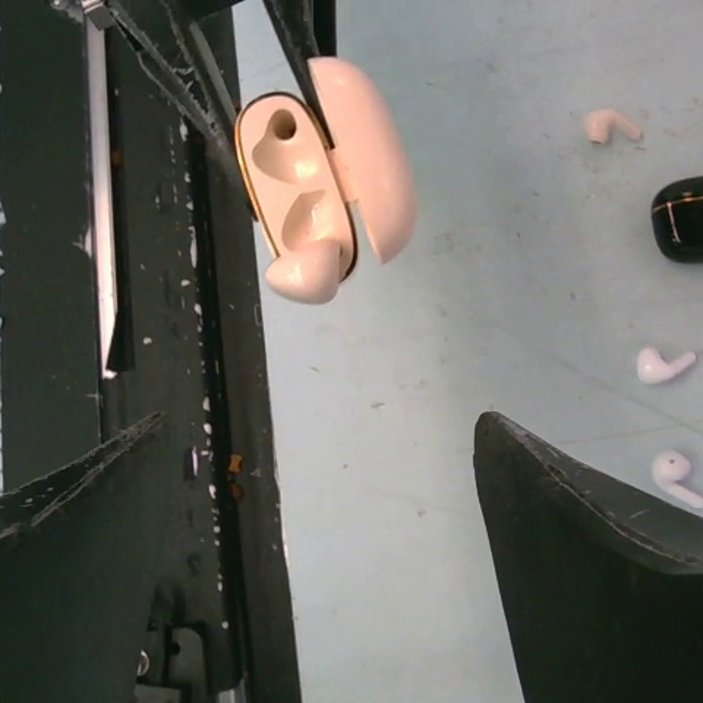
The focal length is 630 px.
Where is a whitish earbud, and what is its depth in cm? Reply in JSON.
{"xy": [655, 369], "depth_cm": 31.2}
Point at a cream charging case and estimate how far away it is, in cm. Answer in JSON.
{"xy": [309, 176], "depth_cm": 16.3}
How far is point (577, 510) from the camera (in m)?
0.088
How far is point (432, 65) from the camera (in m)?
0.368
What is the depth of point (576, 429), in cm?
32.1
